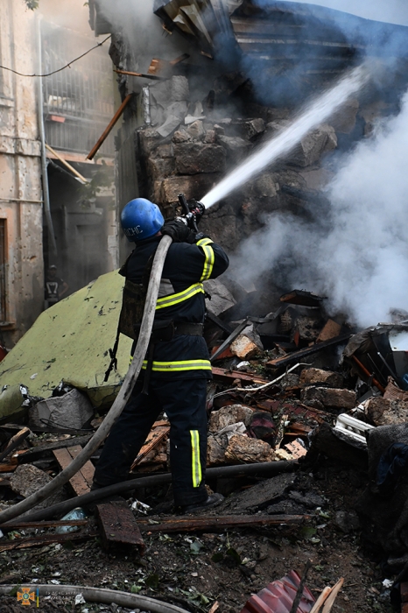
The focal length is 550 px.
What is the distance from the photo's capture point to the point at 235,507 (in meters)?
3.34

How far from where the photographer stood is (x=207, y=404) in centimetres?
534

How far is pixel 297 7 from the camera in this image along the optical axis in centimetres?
701

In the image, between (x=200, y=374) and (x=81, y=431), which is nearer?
(x=200, y=374)

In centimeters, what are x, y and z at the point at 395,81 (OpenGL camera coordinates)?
(254, 299, -729)

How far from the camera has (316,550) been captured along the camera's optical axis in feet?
9.63

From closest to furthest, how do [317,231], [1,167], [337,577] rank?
[337,577] → [317,231] → [1,167]

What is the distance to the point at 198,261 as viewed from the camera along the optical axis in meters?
3.63

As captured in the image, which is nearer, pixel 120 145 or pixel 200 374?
pixel 200 374

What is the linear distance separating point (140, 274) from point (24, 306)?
10.3m

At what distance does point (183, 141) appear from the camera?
7016 mm

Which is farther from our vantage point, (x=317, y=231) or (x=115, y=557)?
(x=317, y=231)

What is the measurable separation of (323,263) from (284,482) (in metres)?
3.78

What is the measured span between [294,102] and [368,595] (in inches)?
249

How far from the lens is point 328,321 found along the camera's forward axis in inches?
245

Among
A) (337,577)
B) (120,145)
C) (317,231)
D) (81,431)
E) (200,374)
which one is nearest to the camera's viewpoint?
(337,577)

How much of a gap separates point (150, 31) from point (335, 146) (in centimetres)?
309

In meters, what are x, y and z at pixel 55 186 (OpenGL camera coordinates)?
(-4.37, 3.52, -16.17)

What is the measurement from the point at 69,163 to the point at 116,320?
1058 centimetres

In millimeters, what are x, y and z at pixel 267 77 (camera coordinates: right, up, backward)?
(838, 3024, -7262)

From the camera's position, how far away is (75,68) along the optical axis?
617 inches

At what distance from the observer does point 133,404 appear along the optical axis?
3.76 m

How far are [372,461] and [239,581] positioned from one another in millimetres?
948
